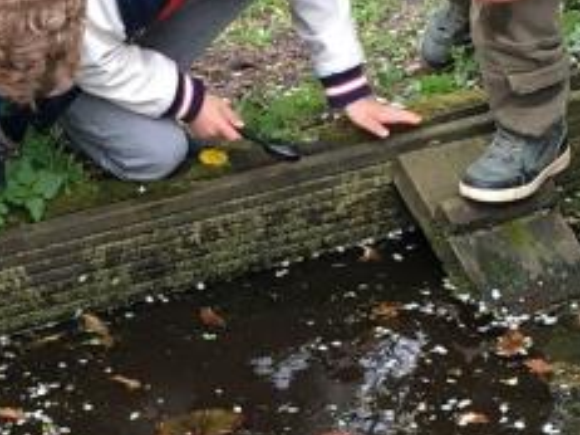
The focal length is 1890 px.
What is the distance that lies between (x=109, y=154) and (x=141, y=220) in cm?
16

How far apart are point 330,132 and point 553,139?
522mm

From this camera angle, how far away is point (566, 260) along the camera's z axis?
14.4ft

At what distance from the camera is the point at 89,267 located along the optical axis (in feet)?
13.7

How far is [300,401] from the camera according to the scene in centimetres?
394

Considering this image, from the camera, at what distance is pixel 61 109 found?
4.16 m

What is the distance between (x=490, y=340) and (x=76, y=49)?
1.23 meters

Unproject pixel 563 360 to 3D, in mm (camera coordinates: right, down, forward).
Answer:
(587, 309, 4102)

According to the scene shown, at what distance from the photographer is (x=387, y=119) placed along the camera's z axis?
176 inches

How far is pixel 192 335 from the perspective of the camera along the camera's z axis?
4164mm

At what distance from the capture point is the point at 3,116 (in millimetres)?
4275

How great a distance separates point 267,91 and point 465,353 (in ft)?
3.22

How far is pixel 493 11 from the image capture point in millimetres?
4273

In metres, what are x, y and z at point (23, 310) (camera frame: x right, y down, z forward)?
(-0.58, 0.20, 4.11)

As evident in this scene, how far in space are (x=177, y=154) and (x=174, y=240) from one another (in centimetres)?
20

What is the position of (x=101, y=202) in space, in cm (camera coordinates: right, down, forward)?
(-42, -3, 415)

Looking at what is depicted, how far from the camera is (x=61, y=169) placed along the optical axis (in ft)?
13.6
